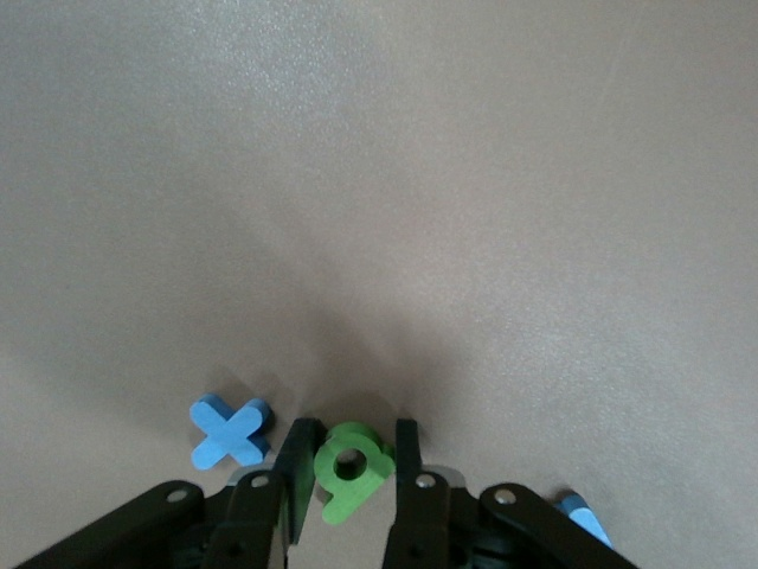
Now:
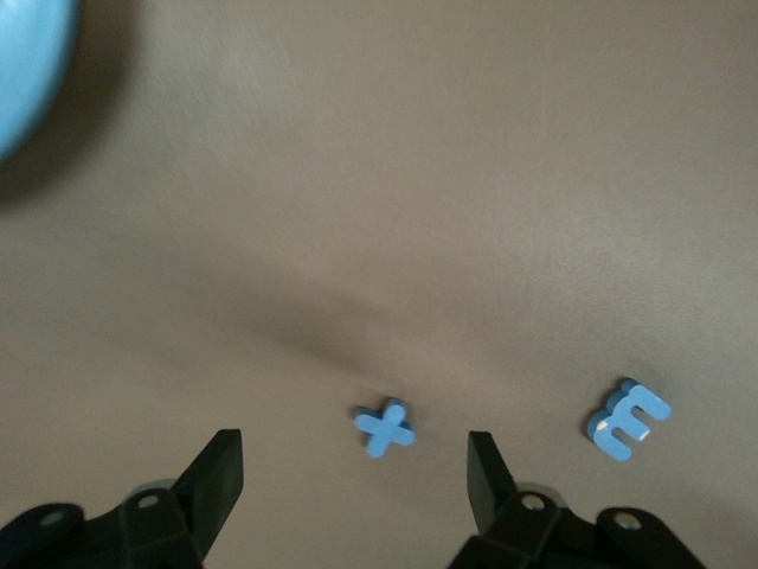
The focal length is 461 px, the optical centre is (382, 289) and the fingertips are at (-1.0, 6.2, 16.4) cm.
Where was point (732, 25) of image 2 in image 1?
out of view
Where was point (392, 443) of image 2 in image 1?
[229, 457]
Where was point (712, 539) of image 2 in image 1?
out of view
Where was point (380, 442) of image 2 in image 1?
[214, 451]
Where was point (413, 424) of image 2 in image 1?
[268, 444]
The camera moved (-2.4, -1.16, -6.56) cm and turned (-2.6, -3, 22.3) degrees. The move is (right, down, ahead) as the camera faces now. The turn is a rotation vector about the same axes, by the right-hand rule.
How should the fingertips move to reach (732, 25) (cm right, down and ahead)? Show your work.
Match in image 1: out of view, so can't triangulate
Depth by eye ≈ 19.0 cm
Right of the camera = (x − centre x) × depth ÷ focal length = (732 − 382) × 19.0 ÷ 461 = 14.4 cm
Down from the camera = (y − centre y) × depth ÷ focal length = (25 − 289) × 19.0 ÷ 461 = -10.9 cm
From the fingertips = (right, down, depth) − fingertips = (14.4, -10.9, 19.0) − (-1.0, 6.2, 16.4) = (15.4, -17.1, 2.6) cm
Between the fingers? no
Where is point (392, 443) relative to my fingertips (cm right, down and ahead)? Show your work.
Match in image 1: (229, 457)
Lens distortion: small
Corrected for the turn = (229, 457) rotated by (2.6, 3, -22.3) degrees = (326, 472)
Parallax in x = 326 − 392 = -66 px
Pixels from centre = 326 − 382 = -56 px
Depth = (focal length × move right − pixels from centre × move ahead) ÷ parallax = (461 × (-2.4) − (-56) × (-6.56)) ÷ (-66) = (-1106.4 − 367.36) ÷ (-66) = -1473.76 ÷ (-66) = 22.3 cm
Right of the camera = (x − centre x) × depth ÷ focal length = (392 − 382) × 22.3 ÷ 461 = 0.5 cm
Down from the camera = (y − centre y) × depth ÷ focal length = (443 − 289) × 22.3 ÷ 461 = 7.4 cm
From the fingertips = (right, down, depth) − fingertips = (0.5, 7.4, 22.3) − (-1.0, 6.2, 16.4) = (1.5, 1.2, 5.9) cm
Between the fingers? no
